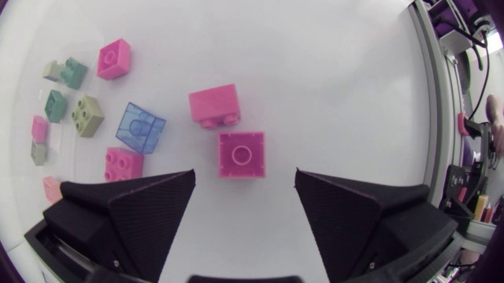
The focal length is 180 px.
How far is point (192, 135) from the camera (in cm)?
14.1
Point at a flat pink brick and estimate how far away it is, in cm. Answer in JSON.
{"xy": [123, 163], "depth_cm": 12.1}
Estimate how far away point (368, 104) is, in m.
0.143
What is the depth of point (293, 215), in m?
0.136
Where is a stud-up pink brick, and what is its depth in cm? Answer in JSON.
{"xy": [242, 154], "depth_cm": 12.2}
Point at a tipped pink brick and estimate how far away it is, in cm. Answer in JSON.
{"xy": [215, 104], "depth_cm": 11.2}
